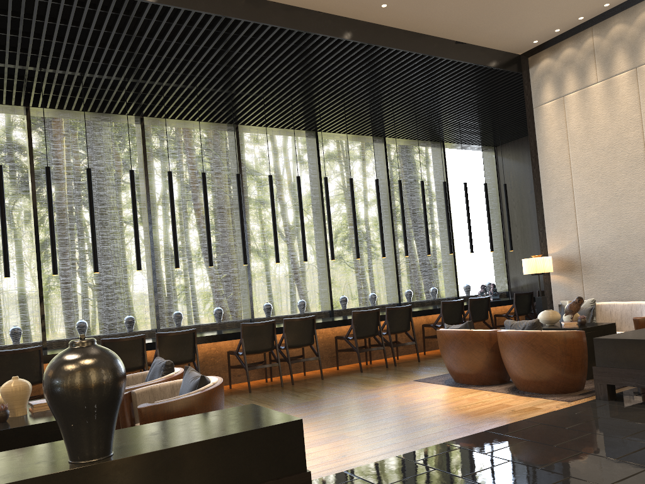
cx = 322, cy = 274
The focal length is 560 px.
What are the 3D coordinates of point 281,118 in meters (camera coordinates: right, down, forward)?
(-0.67, -2.54, 9.03)

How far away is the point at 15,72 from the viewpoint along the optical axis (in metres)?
6.39

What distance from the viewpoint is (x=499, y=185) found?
12063 millimetres

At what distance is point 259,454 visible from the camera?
8.11ft

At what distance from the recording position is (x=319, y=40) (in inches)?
251

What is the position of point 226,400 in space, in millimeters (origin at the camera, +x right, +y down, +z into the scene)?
(-1074, 1402, 6235)

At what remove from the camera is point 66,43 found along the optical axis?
5948 millimetres

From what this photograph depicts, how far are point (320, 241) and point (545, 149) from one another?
3.90 m

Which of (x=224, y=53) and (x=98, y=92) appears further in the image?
(x=98, y=92)

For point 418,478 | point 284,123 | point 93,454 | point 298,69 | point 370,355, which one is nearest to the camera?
point 93,454

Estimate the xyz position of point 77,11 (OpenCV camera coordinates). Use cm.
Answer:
(-249, -268, 566)

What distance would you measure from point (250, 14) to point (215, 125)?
3.36m

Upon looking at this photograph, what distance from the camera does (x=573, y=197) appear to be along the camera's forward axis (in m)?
7.27

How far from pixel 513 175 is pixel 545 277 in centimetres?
468

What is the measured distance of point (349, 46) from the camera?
6.57m

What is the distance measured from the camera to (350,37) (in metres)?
6.32

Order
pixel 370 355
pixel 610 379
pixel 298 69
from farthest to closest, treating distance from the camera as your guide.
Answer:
pixel 370 355, pixel 298 69, pixel 610 379

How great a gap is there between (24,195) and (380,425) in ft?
60.4

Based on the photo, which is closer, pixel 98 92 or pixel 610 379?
pixel 610 379

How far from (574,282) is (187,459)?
636 cm

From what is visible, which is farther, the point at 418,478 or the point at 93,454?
the point at 418,478

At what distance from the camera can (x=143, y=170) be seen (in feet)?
27.1

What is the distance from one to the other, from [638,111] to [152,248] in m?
6.58
